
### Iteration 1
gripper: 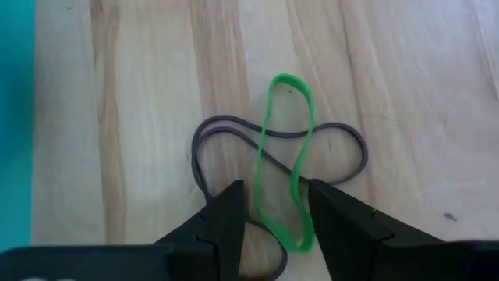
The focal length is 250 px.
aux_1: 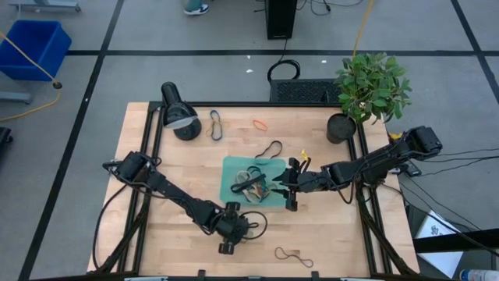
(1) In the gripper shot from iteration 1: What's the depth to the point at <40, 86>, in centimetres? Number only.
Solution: 11.3

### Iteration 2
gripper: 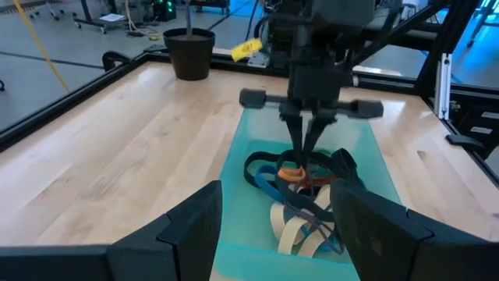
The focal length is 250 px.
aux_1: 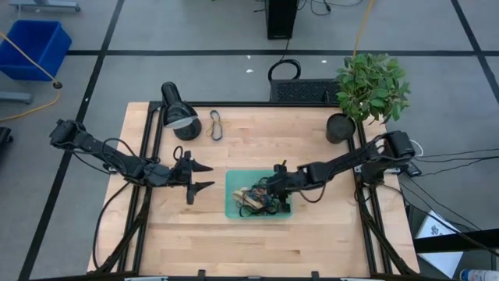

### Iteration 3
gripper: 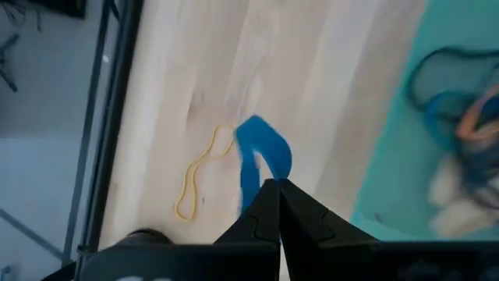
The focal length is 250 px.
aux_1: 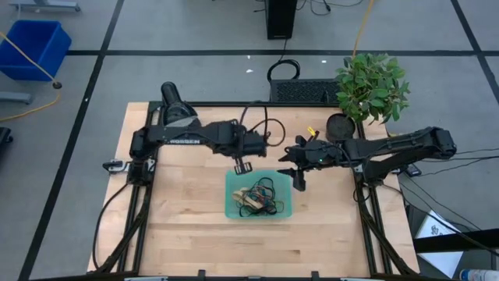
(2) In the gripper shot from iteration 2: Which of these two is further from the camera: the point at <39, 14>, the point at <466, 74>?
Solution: point at <39, 14>
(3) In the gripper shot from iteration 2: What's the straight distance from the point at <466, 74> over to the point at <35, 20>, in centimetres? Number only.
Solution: 647.0
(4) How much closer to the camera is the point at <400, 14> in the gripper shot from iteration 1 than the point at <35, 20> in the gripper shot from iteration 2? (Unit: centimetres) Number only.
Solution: 408.9
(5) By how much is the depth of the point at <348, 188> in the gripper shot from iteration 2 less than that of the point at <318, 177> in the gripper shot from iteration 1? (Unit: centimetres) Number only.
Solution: 2.0
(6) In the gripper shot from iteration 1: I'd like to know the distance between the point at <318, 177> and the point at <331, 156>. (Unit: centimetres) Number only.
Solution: 1.1
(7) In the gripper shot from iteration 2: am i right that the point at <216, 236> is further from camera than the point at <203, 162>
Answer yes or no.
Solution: no
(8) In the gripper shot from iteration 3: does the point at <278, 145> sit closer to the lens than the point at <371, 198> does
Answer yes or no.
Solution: yes
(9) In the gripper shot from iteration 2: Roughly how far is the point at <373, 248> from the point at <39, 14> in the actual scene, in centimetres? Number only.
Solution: 640.5
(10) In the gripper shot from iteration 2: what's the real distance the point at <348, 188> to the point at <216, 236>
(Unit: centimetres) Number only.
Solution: 5.1
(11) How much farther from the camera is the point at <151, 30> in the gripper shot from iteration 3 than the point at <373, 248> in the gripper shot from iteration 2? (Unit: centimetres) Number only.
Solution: 26.9
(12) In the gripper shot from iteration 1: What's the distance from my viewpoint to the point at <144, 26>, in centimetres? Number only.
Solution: 11.8
